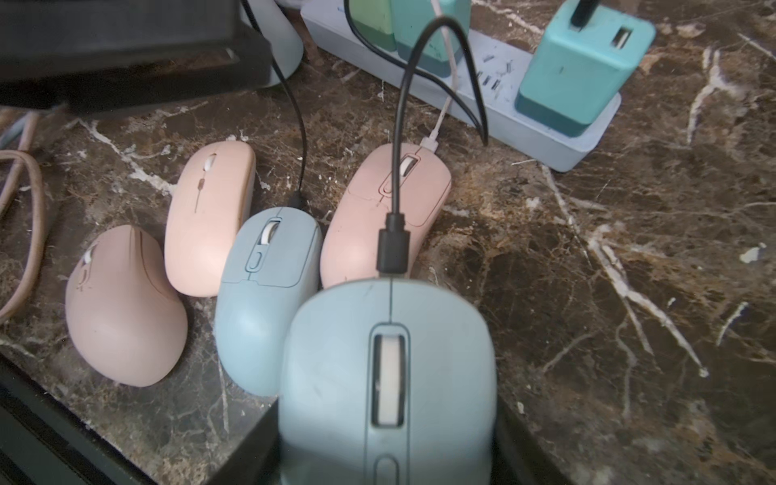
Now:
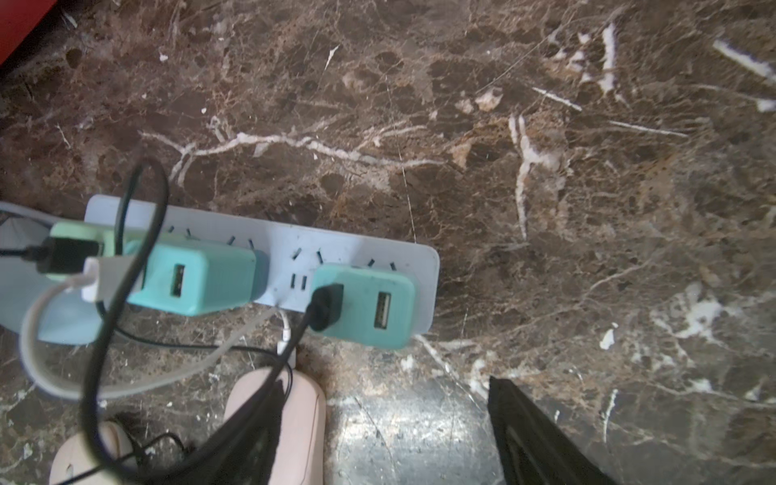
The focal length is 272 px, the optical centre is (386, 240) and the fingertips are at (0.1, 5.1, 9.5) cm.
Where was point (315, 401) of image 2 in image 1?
[446, 187]
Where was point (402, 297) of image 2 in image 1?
[639, 39]
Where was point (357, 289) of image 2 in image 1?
[604, 17]
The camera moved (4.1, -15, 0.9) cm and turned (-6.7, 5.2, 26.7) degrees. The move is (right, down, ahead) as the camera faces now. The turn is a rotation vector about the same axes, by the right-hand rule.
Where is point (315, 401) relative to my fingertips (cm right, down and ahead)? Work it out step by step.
Same point in image 1: (446, 187)
Lens distortion: small
With the camera's turn undone = (446, 187) rotated by (6.7, -5.2, -26.7) degrees = (385, 139)
Parallax in y = 139 - 401 = -262 px
Pixels from centre = 139 - 240 = -101 px
Depth = (focal length * move down - pixels from centre * move ahead) / parallax = (272 * (-15) - (-101) * 0.9) / (-262) = (-4080 - (-90.9)) / (-262) = -3989.1 / (-262) = 15.2 cm
Right of the camera ≈ -4.0 cm
Down from the camera ≈ 8.4 cm
Offset = (right, down, depth) - fingertips = (-4.0, 8.4, 15.2) - (0.1, 5.1, 9.5) = (-4.1, 3.3, 5.7) cm
Would closing now pinch that exact spot? no
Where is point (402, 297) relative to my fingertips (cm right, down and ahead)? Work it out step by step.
Same point in image 1: (639, 39)
Lens distortion: small
With the camera's turn undone = (639, 39) rotated by (6.7, -5.2, -26.7) degrees = (497, -95)
Parallax in y = -95 - 297 = -392 px
Pixels from centre = -95 - 240 = -335 px
Depth = (focal length * move down - pixels from centre * move ahead) / parallax = (272 * (-15) - (-335) * 0.9) / (-392) = (-4080 - (-301.5)) / (-392) = -3778.5 / (-392) = 9.6 cm
Right of the camera = (x - centre x) * depth / focal length = (402 - 386) * 9.6 / 272 = 0.6 cm
Down from the camera = (y - centre y) * depth / focal length = (297 - 240) * 9.6 / 272 = 2.0 cm
Offset = (right, down, depth) - fingertips = (0.6, 2.0, 9.6) - (0.1, 5.1, 9.5) = (0.5, -3.1, 0.1) cm
Would closing now pinch that exact spot? no
